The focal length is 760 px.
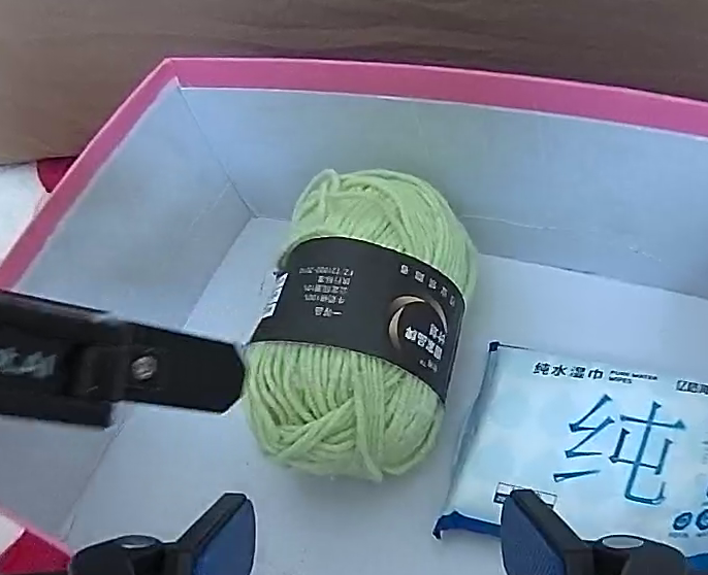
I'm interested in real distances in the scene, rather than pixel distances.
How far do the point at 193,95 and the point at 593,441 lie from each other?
0.23 metres

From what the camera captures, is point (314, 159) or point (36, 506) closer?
point (36, 506)

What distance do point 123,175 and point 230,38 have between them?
3.45 inches

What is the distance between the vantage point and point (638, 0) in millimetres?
250

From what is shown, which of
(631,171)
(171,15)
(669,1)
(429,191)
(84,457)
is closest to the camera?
(669,1)

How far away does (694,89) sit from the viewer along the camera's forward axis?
25.9cm

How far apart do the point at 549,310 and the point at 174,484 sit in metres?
0.18

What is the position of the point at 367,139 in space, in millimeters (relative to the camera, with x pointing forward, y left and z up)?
(321, -6, 62)

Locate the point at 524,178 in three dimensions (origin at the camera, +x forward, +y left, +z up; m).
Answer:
(0.300, -0.068, 0.044)

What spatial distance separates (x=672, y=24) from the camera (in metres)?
0.25

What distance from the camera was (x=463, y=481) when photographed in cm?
27.4

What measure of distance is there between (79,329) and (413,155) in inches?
8.35

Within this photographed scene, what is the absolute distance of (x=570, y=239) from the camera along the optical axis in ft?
1.04

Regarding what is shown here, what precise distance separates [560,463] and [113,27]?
32.1 cm

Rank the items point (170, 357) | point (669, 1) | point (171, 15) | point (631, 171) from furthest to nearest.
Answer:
point (171, 15) > point (631, 171) > point (669, 1) > point (170, 357)

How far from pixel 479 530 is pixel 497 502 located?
0.02 meters

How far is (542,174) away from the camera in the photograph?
0.29 m

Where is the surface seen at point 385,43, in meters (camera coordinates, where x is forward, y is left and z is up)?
(0.316, -0.013, 0.104)

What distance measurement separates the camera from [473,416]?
0.961 ft

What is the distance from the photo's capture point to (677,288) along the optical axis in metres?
0.31

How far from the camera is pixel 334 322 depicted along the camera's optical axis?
267 millimetres

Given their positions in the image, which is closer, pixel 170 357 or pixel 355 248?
pixel 170 357

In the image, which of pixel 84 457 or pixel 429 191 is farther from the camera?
pixel 84 457
